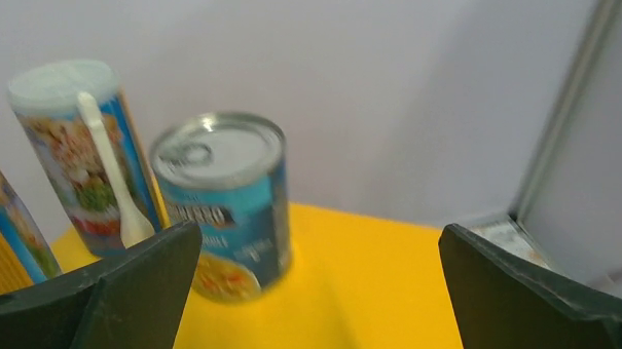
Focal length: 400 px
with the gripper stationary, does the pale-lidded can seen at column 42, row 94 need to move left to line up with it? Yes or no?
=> No
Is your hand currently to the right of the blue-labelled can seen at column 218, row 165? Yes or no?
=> Yes
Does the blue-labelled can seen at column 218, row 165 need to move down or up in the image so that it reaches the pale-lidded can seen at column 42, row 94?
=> Up
